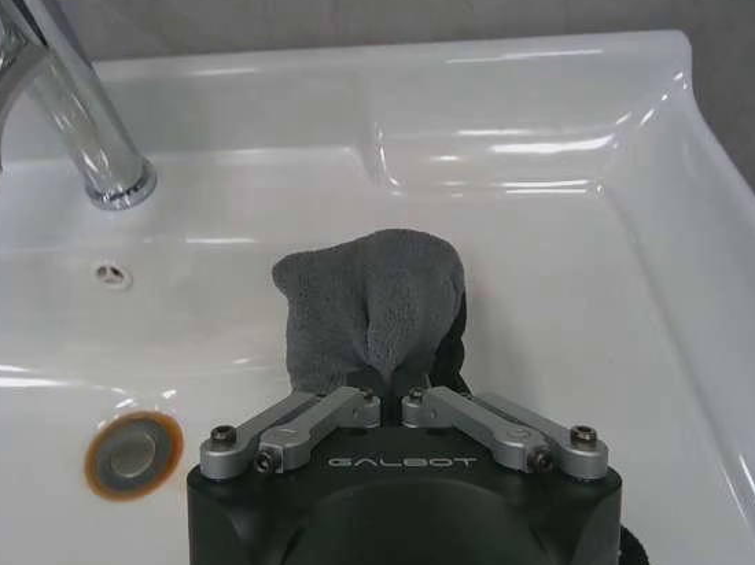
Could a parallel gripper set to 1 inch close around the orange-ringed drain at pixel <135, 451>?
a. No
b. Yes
a
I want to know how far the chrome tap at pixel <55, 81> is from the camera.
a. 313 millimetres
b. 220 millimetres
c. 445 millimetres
a
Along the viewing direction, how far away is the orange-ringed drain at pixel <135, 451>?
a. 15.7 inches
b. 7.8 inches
a
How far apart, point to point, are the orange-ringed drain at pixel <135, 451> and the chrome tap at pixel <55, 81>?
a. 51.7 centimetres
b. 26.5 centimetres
b
